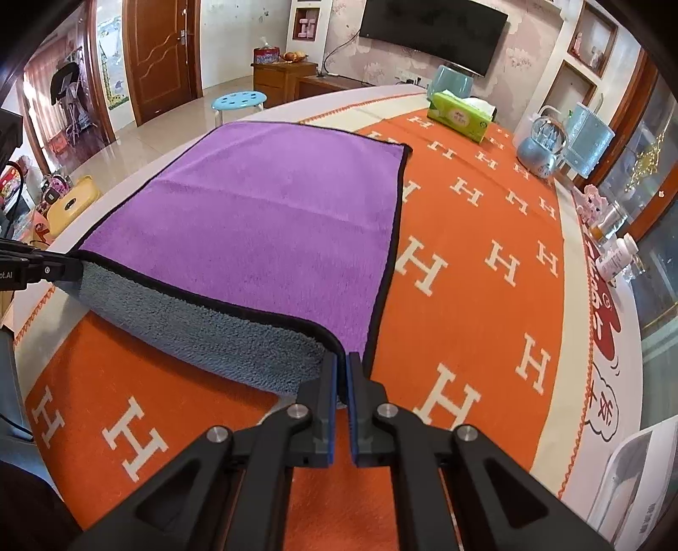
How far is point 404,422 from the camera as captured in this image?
0.220 ft

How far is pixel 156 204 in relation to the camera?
0.685 ft

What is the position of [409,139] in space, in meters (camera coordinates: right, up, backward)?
(0.112, 0.247, -0.358)

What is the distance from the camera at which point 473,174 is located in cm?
33.8

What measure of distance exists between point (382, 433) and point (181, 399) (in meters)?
0.137

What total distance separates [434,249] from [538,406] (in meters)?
0.183

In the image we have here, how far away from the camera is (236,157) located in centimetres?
26.0

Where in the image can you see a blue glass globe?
[543,148]

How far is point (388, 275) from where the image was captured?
0.204 m

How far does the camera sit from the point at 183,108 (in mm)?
1995

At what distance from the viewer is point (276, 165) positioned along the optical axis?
258mm

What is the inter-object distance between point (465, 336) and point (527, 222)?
256 millimetres

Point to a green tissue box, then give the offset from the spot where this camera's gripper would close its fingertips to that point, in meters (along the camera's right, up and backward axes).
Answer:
[462,117], offset (0.253, 0.398, -0.275)

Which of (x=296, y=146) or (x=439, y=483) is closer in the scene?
(x=439, y=483)

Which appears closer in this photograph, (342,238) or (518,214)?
(342,238)

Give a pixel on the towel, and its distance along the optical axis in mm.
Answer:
[263, 204], 225 mm

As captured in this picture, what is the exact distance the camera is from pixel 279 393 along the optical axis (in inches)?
5.52

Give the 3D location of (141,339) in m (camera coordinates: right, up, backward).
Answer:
(-0.141, -0.034, -0.142)

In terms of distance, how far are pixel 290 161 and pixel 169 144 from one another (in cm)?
218.4
